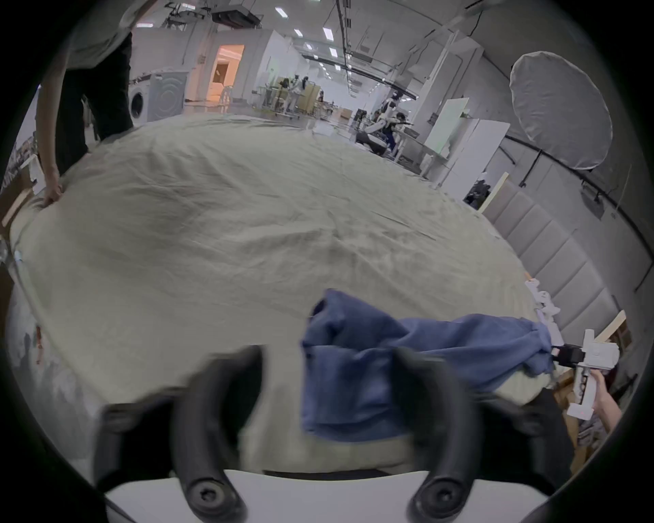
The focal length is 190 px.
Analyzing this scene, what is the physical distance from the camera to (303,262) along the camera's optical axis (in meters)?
0.21

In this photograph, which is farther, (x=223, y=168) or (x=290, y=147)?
(x=290, y=147)

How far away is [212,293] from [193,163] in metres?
0.30

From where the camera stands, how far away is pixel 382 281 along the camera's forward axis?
9.04 inches

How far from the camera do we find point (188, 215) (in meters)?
0.20

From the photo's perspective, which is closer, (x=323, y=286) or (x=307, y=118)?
(x=323, y=286)

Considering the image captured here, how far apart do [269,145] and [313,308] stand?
48.9 centimetres

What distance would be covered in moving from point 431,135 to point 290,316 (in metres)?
4.99

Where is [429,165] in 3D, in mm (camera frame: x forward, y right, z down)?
(3574, 2254, -2137)

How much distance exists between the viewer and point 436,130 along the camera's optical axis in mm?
3189

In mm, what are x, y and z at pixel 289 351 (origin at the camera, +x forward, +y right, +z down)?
(139, -30, 69)

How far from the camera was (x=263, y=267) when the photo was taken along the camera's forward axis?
0.19 meters

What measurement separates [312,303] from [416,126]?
6151 millimetres

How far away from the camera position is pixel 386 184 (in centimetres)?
53.7

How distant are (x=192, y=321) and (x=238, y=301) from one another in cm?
4.4

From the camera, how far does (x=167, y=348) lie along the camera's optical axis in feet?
0.34

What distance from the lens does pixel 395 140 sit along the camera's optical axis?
4.09 m

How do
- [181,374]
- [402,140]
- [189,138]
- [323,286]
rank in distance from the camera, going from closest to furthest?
[181,374]
[323,286]
[189,138]
[402,140]

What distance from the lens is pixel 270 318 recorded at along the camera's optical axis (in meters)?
0.15

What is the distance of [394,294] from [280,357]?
0.15m

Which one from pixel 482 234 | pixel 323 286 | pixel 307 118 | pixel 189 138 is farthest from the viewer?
pixel 307 118

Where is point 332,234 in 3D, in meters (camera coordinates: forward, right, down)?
(0.263, 0.008, -0.039)

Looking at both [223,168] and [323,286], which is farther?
[223,168]
